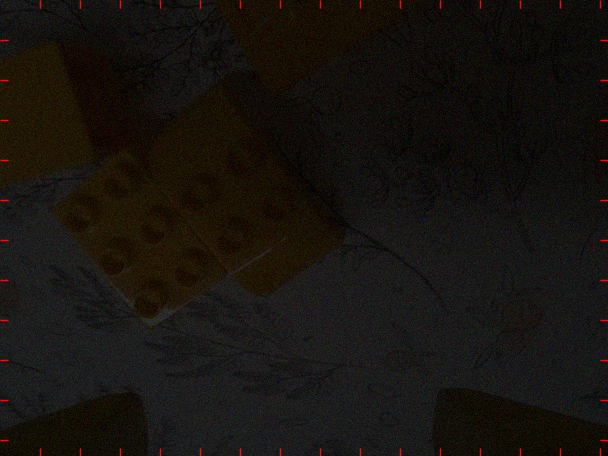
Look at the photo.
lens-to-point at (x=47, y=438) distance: 7.2 centimeters.
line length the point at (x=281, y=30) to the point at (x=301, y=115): 4.7 centimeters.
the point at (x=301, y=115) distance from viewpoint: 15.8 centimeters.
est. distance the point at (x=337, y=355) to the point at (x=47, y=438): 11.5 centimeters.
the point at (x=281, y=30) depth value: 11.1 centimeters.
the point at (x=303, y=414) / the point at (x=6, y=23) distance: 16.3 centimeters.
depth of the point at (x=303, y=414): 18.2 centimeters.
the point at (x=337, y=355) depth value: 17.6 centimeters.
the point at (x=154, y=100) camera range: 15.9 centimeters.
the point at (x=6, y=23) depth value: 15.5 centimeters.
